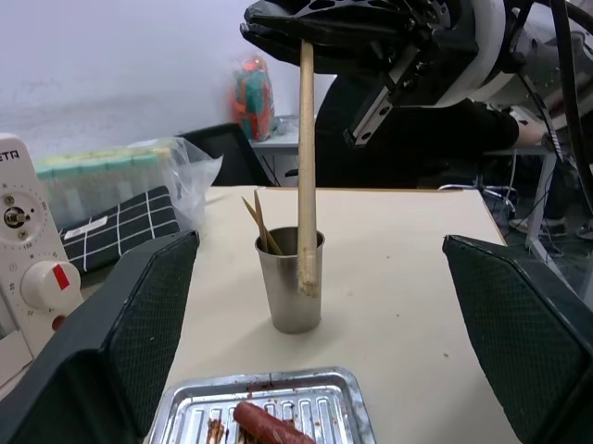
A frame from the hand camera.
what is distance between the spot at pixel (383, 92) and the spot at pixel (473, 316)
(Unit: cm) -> About 13.7 centimetres.
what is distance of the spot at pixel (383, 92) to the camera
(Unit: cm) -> About 18.9 centimetres.
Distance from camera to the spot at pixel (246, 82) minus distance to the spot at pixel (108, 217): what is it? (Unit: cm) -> About 84.3 centimetres.
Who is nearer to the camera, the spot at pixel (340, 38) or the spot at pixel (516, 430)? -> The spot at pixel (516, 430).
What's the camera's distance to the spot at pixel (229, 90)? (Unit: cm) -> About 127.8 centimetres.
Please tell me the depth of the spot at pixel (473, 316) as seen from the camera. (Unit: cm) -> About 8.6 centimetres.
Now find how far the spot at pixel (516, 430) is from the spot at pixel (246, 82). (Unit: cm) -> About 140.2 centimetres.
